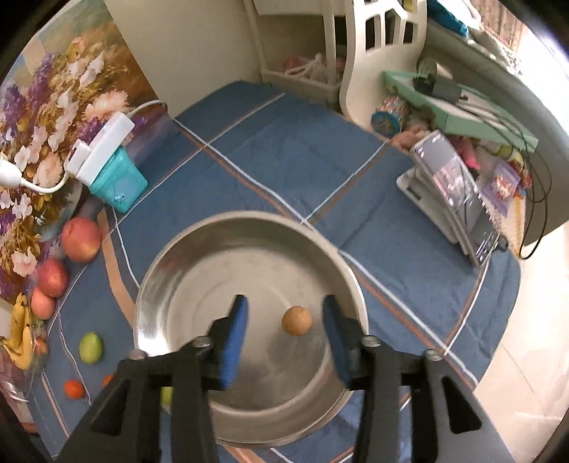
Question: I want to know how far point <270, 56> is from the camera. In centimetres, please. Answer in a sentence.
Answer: In camera coordinates, point <270, 56> has a depth of 37.8 cm.

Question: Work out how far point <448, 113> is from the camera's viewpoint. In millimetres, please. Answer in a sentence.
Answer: From where the picture was taken, point <448, 113> is about 184 mm away.

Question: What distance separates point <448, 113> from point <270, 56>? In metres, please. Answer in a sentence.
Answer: Taking depth into account, point <448, 113> and point <270, 56> are 0.418 m apart.

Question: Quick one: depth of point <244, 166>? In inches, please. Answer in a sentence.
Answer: The distance between the lens and point <244, 166> is 11.2 in.

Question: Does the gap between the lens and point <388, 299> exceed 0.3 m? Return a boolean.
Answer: False

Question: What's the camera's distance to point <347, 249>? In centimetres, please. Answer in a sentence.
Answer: In this image, the depth of point <347, 249> is roughly 22.1 cm.

